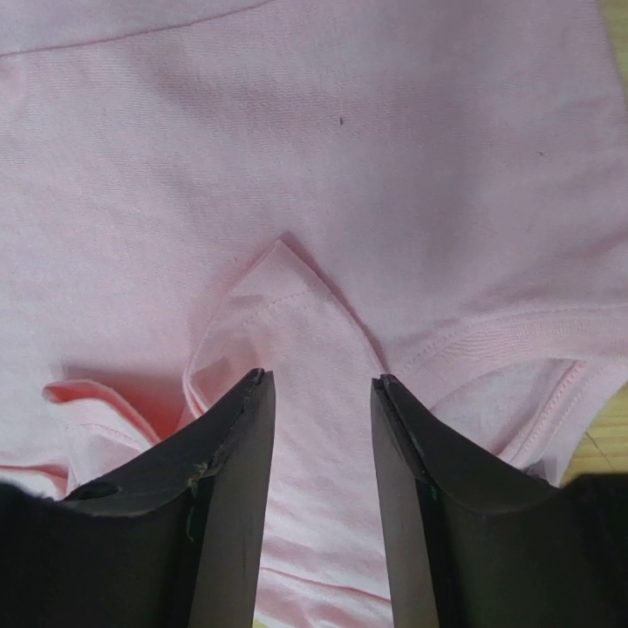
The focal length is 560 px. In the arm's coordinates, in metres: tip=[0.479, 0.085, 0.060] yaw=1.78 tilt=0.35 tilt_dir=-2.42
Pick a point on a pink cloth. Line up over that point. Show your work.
Pink cloth: at (132, 197)
Going straight down, the gripper lands at: (341, 300)
Offset right in the image ~ -0.066 m
Offset up in the image ~ 0.032 m
Image right, in the arm's axes = (cos(yaw), sin(yaw)) = (cos(1.78), sin(1.78)) = (-0.208, 0.978)
Image up, in the arm's axes = (-sin(yaw), cos(yaw)) = (-0.978, -0.208)
Move = offset right * image right + offset up * image up = -0.066 * (-0.208, 0.978) + 0.032 * (-0.978, -0.208) = (-0.018, -0.071) m
New position = tip + move = (0.479, 0.085) + (-0.018, -0.071) = (0.461, 0.014) m
Distance to move = sqrt((-0.018)**2 + (-0.071)**2) = 0.073 m
Already lined up (within 0.02 m)? 0.073 >= 0.02, so no
